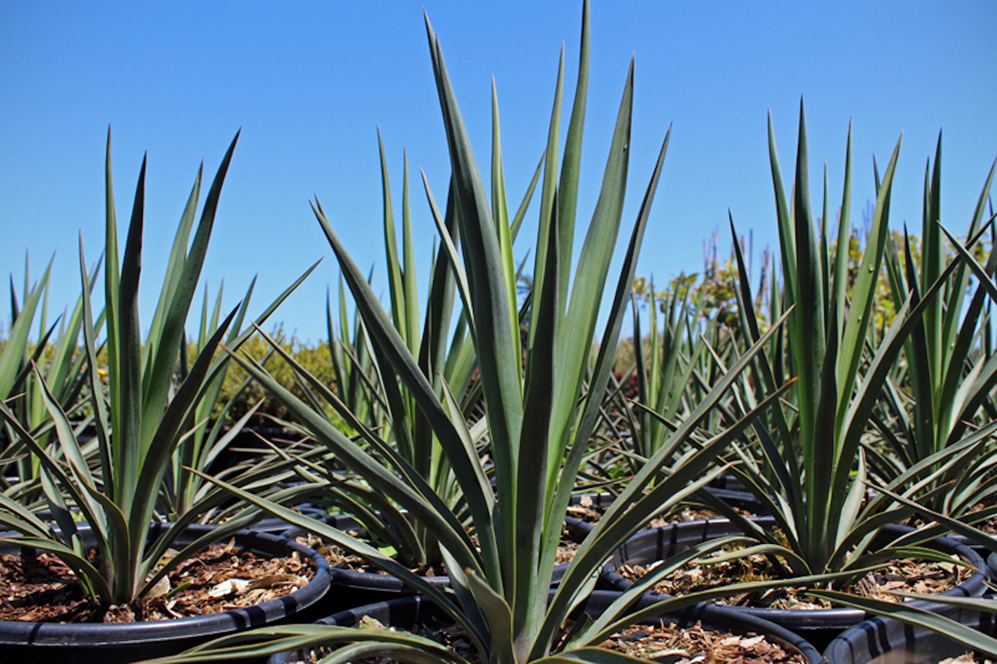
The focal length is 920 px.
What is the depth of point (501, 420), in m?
0.736
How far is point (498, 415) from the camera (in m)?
0.736
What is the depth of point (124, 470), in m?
0.917
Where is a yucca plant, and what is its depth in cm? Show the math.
Pixel: (831, 387)
Edge pixels: (803, 112), (826, 570)
Apparent span = √((826 − 803)² + (570 − 112)²) = 459 px
Physical span ≈ 48.2 cm
Depth = focal length × physical span / apparent span = 920 × 48.2 / 459 = 96.6 cm
